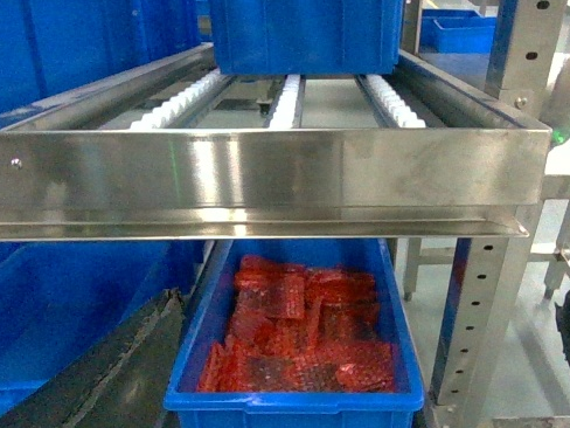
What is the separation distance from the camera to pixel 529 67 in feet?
1.505

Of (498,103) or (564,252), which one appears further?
(564,252)

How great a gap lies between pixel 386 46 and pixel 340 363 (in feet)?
1.787

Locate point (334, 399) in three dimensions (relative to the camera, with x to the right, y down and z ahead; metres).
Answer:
(0.067, 0.246, 0.629)

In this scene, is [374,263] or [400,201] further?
[374,263]

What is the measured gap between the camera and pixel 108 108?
0.602 m

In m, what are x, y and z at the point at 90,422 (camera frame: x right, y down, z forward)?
(-0.027, 0.029, 0.070)

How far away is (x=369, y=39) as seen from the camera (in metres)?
0.792

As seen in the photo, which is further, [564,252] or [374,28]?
[564,252]

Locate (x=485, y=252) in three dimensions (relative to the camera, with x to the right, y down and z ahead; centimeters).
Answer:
(25.7, 4.9, 58.4)

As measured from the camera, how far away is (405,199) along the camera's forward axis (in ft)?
1.273

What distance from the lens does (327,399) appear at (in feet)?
2.066

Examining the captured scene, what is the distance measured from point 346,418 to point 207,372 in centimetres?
24.4

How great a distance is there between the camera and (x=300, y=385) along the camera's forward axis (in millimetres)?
752

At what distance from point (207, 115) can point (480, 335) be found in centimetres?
52.4

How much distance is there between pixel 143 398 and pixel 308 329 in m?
0.819

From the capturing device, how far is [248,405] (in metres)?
0.629

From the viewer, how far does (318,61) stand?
82.1 cm

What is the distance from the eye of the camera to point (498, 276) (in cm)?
60.9

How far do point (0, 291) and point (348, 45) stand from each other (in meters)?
0.822

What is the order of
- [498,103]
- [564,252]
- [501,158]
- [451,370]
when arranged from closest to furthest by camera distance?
[501,158] < [498,103] < [451,370] < [564,252]

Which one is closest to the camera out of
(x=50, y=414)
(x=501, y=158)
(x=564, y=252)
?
(x=50, y=414)

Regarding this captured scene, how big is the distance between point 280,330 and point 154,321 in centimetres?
80.7
